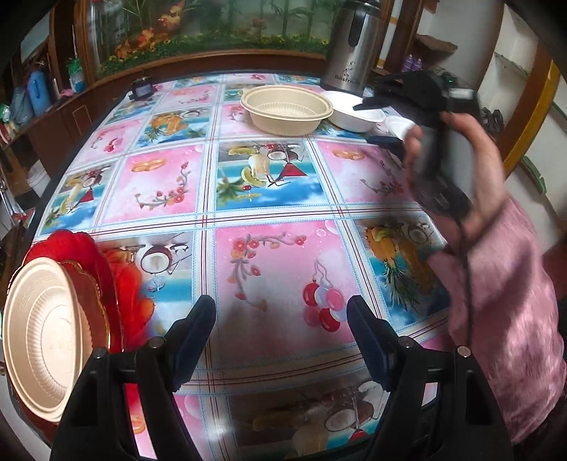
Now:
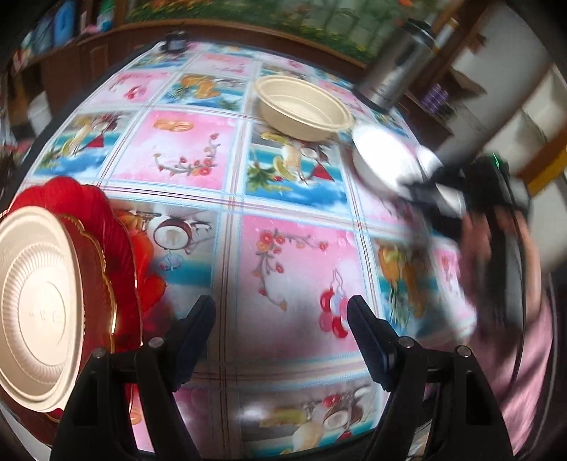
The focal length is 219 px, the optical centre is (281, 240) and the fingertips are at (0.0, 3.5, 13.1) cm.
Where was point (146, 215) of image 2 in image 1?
[133, 248]
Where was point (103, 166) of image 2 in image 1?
[95, 215]
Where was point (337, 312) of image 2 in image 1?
[324, 304]
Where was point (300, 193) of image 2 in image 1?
[271, 195]
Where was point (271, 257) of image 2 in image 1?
[246, 263]
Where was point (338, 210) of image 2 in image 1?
[313, 202]
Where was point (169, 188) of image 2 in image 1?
[149, 221]
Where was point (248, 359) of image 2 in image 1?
[234, 363]
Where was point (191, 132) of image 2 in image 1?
[164, 167]
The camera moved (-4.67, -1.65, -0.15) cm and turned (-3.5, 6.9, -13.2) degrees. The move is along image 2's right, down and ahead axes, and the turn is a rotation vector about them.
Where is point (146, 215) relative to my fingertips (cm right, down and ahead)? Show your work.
Same point in image 1: (133, 248)
Lens distortion: too large to triangulate
Depth by eye ~ 16.3 cm
Right of the camera ~ -11.7 cm
Down from the camera ~ -2.1 cm
From the fingertips = (right, down, depth) - fingertips = (-11.7, -2.1, 16.3) - (0.0, 3.5, 13.1) = (-11.7, -5.6, 3.2) cm
Between the fingers? no
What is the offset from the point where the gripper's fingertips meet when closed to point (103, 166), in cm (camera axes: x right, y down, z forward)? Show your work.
Same point in image 1: (95, 215)
Lens distortion: too large to triangulate
Depth by eye ~ 16.5 cm
Right of the camera ~ -18.9 cm
Down from the camera ~ -7.8 cm
From the fingertips = (right, down, depth) - fingertips = (-18.9, -7.8, 16.5) - (0.0, 3.5, 13.1) = (-18.9, -11.3, 3.4) cm
Between the fingers? no
